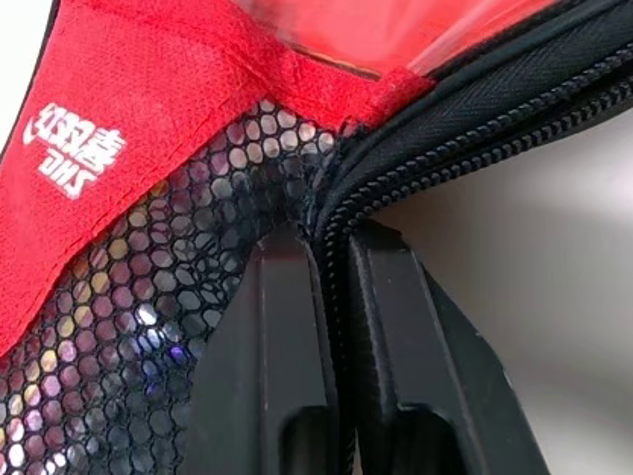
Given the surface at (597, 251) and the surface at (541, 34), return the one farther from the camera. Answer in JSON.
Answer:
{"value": "surface at (597, 251)"}
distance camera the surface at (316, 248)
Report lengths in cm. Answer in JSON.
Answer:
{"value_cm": 8.7}
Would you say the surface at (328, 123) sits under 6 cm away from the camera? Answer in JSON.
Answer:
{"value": false}
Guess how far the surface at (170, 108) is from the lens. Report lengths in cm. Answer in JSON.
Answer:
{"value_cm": 10.7}
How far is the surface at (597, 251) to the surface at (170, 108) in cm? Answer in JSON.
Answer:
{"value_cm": 7.8}
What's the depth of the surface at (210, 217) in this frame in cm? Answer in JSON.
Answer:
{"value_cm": 10.3}
